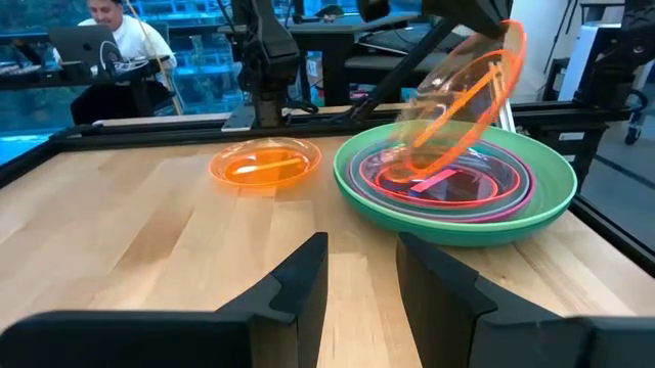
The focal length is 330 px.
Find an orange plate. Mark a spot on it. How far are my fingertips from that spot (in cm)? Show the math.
Where the fingertips would meet: pixel (361, 245), depth ~ 11.0 cm
Orange plate: pixel (267, 163), depth ~ 48.4 cm
Forward = object depth - fingertip depth = 48.4 - 11.0 = 37.4 cm
Right of the fingertips ~ -10.2 cm
Down from the fingertips ~ -5.5 cm
Straight-line distance = sqrt(forward**2 + right**2 + down**2) = sqrt(37.4**2 + (-10.2)**2 + (-5.5)**2) = 39.2 cm
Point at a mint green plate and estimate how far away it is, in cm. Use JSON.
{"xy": [554, 173], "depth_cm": 33.9}
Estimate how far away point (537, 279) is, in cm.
27.4
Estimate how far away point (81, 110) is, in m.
2.039
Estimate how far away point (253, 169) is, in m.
0.469
